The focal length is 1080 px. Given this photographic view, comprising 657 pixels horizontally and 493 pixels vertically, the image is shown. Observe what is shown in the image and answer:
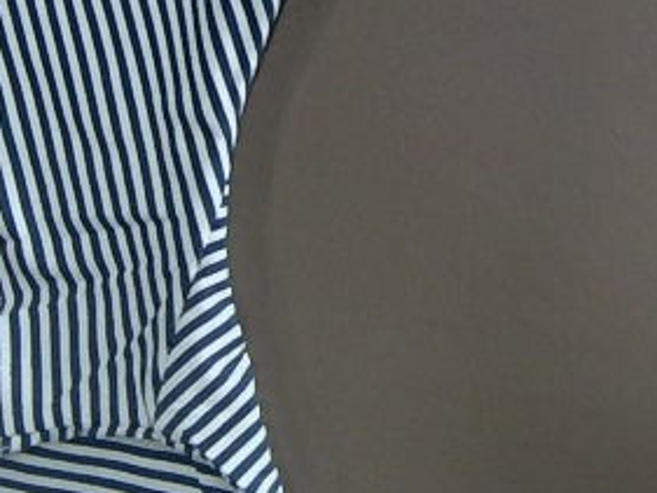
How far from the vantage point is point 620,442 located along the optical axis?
1.061 feet

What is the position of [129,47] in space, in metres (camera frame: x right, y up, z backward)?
(-0.063, 0.064, -0.354)

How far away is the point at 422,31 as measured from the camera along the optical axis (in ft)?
1.088

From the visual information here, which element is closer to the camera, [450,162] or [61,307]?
[450,162]

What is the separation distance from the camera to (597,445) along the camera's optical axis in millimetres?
325

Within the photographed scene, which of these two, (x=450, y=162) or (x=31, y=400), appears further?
(x=31, y=400)

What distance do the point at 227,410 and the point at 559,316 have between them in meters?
0.104

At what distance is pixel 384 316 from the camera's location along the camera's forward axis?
34.0 cm

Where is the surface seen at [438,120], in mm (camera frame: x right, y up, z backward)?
(34, 39, -332)

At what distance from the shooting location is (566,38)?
1.048ft

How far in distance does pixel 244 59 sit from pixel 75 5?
0.061m

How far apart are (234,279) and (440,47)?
3.86 inches

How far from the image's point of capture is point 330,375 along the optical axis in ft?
1.135

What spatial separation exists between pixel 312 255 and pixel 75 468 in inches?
3.89

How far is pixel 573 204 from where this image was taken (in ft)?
1.057

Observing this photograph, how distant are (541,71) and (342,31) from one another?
0.064 m

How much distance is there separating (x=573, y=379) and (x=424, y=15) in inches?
4.76

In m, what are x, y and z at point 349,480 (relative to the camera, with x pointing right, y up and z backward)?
(0.007, -0.072, -0.346)

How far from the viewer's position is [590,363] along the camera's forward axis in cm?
32.4

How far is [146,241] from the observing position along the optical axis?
352 millimetres

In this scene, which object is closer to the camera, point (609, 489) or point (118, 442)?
point (609, 489)
